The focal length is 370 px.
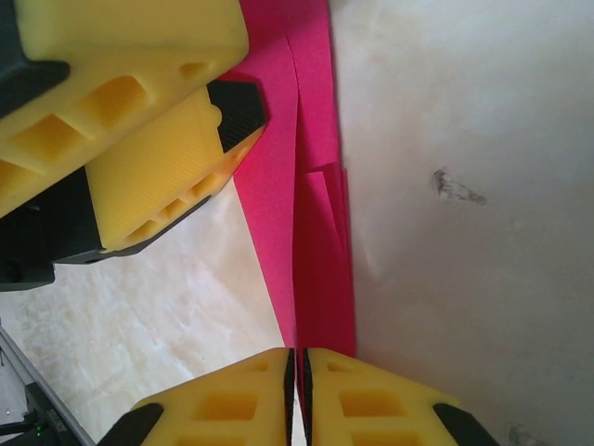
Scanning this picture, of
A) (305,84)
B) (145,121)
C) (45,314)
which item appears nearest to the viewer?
(145,121)

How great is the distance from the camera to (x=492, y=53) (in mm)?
69

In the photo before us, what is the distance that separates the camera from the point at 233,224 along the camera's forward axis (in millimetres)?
129

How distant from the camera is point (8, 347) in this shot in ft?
1.648

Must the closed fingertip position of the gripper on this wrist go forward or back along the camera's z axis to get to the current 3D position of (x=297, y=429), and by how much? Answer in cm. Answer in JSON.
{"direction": "forward", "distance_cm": 2.6}

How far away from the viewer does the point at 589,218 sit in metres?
0.063

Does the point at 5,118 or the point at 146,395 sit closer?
the point at 5,118

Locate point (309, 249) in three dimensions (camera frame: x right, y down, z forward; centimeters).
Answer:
(0.3, 0.6, 10.3)

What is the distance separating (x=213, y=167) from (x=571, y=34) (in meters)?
0.084

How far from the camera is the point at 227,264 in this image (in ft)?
0.441

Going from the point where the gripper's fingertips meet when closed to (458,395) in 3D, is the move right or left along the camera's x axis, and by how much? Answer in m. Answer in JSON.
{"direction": "right", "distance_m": 0.036}

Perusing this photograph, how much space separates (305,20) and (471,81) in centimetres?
4.6

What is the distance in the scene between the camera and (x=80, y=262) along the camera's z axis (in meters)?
0.113

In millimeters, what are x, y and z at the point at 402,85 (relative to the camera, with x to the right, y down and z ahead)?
(24, -32, 82)

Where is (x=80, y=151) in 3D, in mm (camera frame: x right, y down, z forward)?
(-38, -13, 63)

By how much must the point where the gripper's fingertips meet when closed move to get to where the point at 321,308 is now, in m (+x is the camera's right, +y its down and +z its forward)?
(0.006, -0.012, 0.010)

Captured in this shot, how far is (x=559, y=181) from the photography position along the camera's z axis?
65 millimetres

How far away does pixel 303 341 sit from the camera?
0.108m

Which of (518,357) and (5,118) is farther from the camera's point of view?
(518,357)

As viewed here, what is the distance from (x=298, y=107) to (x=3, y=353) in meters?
0.666

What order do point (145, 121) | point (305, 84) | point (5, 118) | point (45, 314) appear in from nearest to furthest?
point (5, 118) < point (145, 121) < point (305, 84) < point (45, 314)

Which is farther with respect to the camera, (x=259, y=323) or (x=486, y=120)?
(x=259, y=323)

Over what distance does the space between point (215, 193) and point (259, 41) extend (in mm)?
52

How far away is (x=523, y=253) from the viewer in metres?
0.070

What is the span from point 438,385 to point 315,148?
0.217 feet

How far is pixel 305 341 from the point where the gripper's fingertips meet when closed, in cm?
1.4

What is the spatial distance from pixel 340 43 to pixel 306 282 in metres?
0.064
